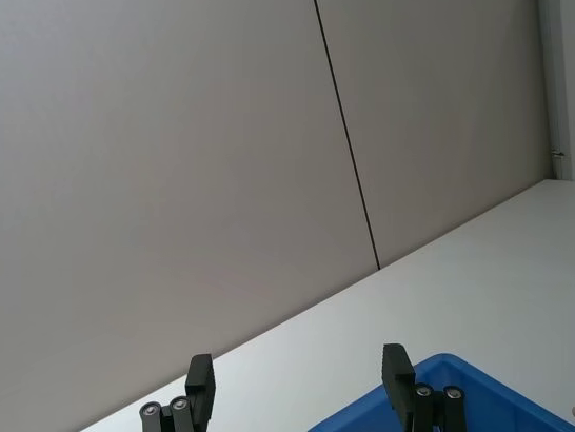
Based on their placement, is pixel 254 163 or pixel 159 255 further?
pixel 254 163

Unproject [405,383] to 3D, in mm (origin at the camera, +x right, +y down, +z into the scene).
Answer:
(47, 66, 164)

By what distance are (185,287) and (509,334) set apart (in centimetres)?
37.7

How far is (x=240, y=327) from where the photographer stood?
569mm

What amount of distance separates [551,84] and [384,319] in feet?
1.78

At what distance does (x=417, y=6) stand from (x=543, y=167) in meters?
0.42

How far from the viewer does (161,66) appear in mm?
475

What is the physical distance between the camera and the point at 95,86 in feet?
1.46

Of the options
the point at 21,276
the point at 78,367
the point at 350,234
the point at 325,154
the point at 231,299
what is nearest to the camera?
the point at 21,276

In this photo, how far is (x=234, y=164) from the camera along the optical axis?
533 millimetres

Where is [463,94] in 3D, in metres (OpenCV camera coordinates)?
(0.293, -0.202, 0.698)

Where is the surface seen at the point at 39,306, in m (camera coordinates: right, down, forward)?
(-0.274, 0.100, 0.446)

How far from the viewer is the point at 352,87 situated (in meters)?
0.60

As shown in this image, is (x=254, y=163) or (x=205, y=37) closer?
(x=205, y=37)

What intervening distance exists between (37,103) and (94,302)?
22.6cm

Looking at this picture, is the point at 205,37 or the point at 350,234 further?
the point at 350,234

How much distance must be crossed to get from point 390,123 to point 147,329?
0.45 meters

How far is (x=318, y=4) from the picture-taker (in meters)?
0.56

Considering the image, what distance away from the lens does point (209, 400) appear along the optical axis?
0.17 meters

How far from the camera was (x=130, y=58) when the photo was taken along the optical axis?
458 millimetres

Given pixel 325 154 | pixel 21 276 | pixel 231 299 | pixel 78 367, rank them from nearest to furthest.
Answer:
pixel 21 276
pixel 78 367
pixel 231 299
pixel 325 154

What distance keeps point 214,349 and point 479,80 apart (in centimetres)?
60.8

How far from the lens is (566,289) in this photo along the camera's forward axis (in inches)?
19.38
